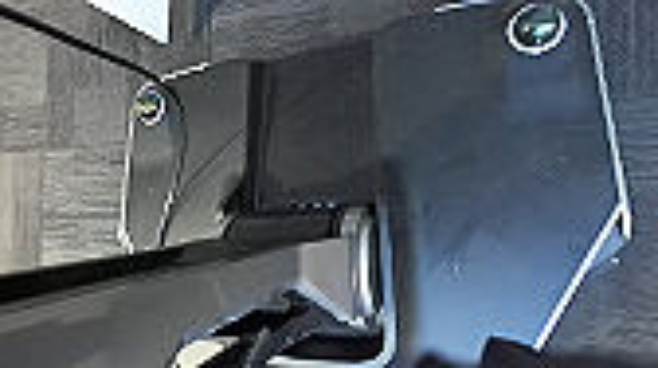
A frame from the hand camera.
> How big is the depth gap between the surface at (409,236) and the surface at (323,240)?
0.114 m
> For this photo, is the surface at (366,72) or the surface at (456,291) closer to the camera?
the surface at (456,291)
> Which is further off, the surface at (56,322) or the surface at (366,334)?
the surface at (366,334)
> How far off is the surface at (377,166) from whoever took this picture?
0.418 m
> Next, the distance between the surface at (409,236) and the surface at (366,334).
0.134 m
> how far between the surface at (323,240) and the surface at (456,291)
0.182 m
